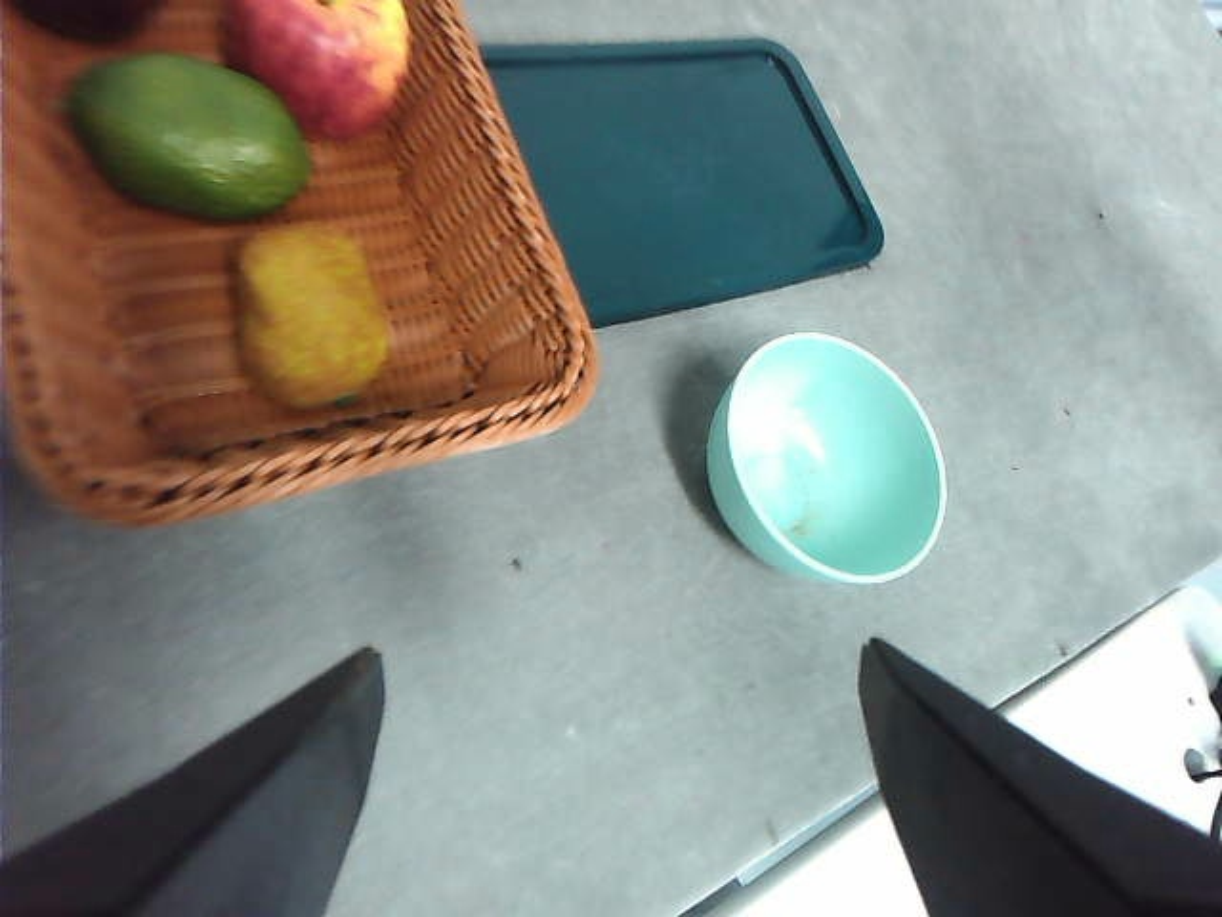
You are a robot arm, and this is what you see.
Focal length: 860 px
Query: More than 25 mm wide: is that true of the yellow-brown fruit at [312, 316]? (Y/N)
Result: Y
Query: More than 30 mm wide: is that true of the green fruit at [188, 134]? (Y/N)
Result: Y
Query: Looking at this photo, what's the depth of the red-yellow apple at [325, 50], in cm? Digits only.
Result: 33.4
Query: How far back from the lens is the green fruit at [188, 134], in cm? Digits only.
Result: 31.0
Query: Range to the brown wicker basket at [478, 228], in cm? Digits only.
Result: 37.0
